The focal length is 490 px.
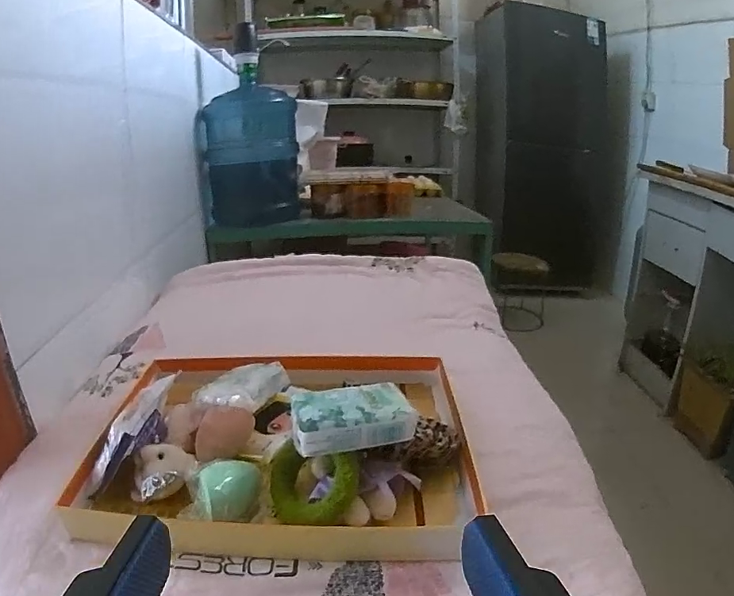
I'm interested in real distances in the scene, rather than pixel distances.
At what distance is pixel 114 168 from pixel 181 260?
15.23 inches

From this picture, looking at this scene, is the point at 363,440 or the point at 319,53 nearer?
the point at 363,440

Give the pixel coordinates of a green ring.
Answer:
(315, 482)

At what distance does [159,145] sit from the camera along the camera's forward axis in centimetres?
90.6

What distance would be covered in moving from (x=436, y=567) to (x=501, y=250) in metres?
2.183

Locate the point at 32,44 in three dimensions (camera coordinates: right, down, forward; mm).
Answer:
(-359, -313, 407)

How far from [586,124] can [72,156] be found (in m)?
2.306

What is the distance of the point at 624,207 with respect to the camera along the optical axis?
232.9cm

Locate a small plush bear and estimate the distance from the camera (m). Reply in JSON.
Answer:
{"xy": [163, 465], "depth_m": 0.317}

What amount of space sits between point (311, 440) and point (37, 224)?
40.4cm

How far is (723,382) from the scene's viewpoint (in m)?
1.124

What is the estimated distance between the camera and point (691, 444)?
1.224 meters

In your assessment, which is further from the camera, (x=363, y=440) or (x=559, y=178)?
(x=559, y=178)

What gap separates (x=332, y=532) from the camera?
27.0cm

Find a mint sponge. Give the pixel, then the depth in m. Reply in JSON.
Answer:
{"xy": [228, 489], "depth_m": 0.296}

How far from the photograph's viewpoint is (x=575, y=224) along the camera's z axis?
2350mm

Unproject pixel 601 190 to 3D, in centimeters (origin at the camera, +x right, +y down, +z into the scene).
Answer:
(121.4, -60.3, 230.9)

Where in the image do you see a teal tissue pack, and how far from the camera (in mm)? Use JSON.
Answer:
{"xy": [353, 417], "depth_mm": 300}

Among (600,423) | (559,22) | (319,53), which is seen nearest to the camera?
(600,423)

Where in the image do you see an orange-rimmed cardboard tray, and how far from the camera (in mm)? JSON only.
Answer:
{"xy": [297, 542], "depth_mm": 274}

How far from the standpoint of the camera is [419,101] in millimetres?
2282

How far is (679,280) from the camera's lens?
1.432 meters
